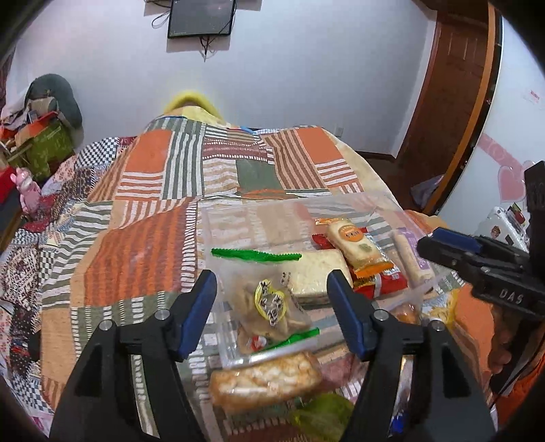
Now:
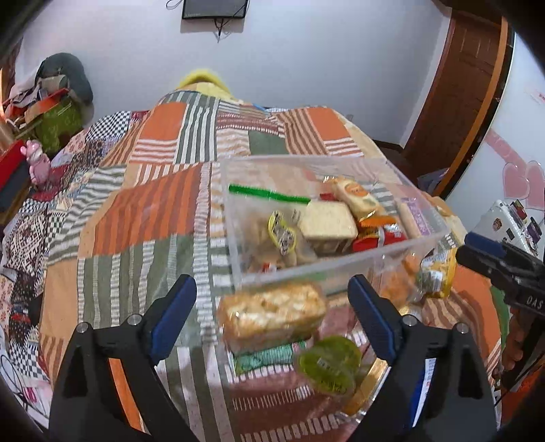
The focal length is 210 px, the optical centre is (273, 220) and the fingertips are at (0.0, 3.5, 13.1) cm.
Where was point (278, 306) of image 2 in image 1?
[269, 381]
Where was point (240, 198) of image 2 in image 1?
[225, 262]
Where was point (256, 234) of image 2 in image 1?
[243, 302]
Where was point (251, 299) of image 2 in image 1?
[242, 374]
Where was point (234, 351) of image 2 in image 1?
[229, 413]
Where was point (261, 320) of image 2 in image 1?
[253, 396]
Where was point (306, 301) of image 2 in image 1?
[297, 373]
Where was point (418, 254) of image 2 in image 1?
[416, 303]
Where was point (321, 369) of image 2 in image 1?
[315, 428]
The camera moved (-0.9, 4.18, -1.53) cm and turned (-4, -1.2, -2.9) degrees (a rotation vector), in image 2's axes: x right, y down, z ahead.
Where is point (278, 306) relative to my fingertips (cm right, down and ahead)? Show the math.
Same point in image 1: (269, 381)
Lens distortion: too large to triangulate
Depth: about 13.2 cm
Right of the camera: about 0.4 cm
Down from the camera: about 5.8 cm
Offset = (right, down, depth) - fingertips = (0.4, 5.8, 13.2) - (0.0, 3.5, 13.1) = (0.4, 2.3, 0.1) cm
Between the fingers? no
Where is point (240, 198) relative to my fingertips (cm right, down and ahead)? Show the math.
Same point in image 1: (225, 262)
Lens distortion: small
Corrected for the turn = (225, 262) rotated by (4, 1.2, 2.9) degrees = (228, 244)
Shift in y = 244 - 198 = 46 px
Pixels from centre = 244 - 220 = 24 px
Depth = (focal length * move down - pixels from centre * move ahead) / shift = (210 * 4.18 - 24 * (-1.53)) / 46 = (877.8 - (-36.72)) / 46 = 914.52 / 46 = 19.9 cm
Right of the camera = (x - centre x) * depth / focal length = (240 - 273) * 19.9 / 210 = -3.1 cm
Down from the camera = (y - centre y) * depth / focal length = (198 - 220) * 19.9 / 210 = -2.1 cm
Offset = (right, down, depth) - fingertips = (-3.1, -2.1, 19.9) - (0.0, 3.5, 13.1) = (-3.1, -5.6, 6.8) cm
Between the fingers? no
